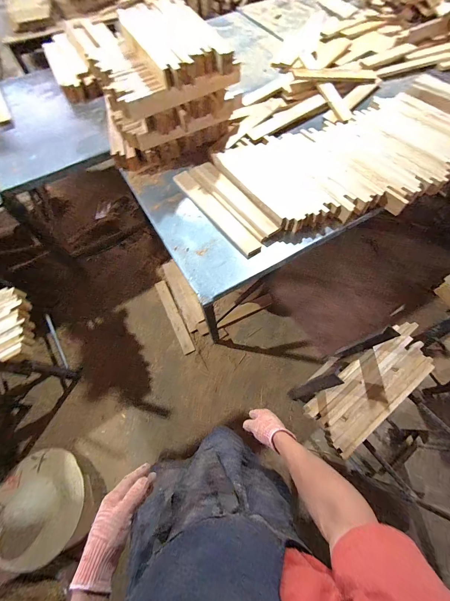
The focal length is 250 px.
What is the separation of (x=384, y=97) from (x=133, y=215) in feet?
5.36

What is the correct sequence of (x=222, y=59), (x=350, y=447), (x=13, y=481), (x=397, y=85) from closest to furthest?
1. (x=350, y=447)
2. (x=222, y=59)
3. (x=13, y=481)
4. (x=397, y=85)

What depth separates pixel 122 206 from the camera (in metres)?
1.86

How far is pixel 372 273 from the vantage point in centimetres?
169.0

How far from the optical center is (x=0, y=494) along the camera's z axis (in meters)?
1.16

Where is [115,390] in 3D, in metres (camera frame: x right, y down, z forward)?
(-0.601, 0.493, 1.387)

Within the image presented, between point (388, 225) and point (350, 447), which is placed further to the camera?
point (388, 225)

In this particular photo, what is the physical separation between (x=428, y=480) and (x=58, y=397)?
193.7 cm

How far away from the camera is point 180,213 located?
1.06 m

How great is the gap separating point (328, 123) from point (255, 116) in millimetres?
360

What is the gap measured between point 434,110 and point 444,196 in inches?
29.72

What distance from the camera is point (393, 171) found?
107.5cm

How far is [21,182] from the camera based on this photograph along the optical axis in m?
1.17

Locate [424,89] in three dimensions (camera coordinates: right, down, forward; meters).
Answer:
(1.019, -1.072, 1.289)

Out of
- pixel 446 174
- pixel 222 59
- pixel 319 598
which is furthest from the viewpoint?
pixel 446 174

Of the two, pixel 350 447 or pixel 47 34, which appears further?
pixel 47 34

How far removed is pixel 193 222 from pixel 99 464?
1.26 m

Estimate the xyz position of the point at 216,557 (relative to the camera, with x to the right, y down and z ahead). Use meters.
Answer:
(-0.010, 0.302, 0.298)

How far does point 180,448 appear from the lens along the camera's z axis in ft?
4.16

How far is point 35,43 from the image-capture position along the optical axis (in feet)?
5.62

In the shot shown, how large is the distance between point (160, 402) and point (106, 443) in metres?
0.32

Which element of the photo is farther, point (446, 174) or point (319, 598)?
point (446, 174)

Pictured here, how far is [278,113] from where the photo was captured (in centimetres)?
130.8
